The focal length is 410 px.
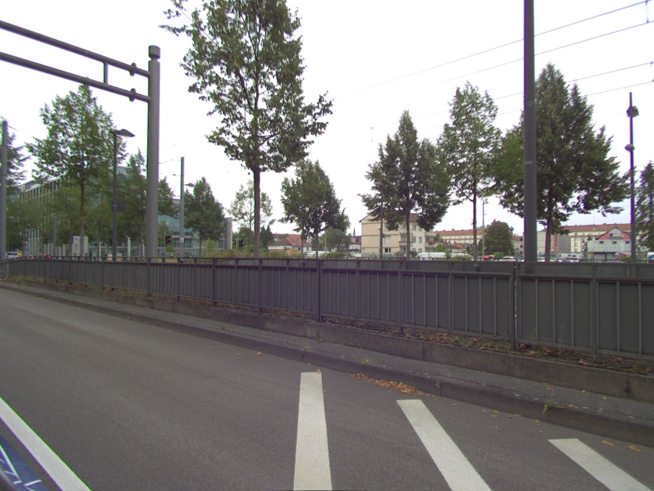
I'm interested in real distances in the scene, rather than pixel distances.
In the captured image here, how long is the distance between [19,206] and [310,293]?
62.8 meters

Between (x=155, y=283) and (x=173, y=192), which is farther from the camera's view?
(x=173, y=192)

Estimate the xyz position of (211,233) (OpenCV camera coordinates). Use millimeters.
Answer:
(-14268, -1389, 49967)

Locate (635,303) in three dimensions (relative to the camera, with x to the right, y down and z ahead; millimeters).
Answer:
(2797, 514, 3724)

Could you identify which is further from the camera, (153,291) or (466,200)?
(466,200)

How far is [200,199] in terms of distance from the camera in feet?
166

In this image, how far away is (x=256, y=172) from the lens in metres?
8.05

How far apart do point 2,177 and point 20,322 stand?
25.8m

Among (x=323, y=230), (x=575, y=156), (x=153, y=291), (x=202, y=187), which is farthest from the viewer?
(x=202, y=187)

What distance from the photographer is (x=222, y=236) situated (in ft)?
171

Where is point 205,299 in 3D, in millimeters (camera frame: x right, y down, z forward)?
(-2476, 1061, 8286)

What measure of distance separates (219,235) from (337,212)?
68.1 feet

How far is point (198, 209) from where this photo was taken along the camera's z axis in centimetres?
5097

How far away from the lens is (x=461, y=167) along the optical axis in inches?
637

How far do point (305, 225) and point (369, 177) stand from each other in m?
11.3

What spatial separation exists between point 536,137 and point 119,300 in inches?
399

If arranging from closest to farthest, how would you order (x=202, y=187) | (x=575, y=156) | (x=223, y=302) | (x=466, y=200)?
(x=223, y=302) < (x=466, y=200) < (x=575, y=156) < (x=202, y=187)

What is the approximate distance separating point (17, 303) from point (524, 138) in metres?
14.4

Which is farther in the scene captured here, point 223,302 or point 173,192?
point 173,192

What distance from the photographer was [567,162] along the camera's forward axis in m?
23.2

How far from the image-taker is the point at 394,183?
32428 mm

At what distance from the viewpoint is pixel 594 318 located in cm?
388

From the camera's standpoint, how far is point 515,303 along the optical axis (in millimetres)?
4368
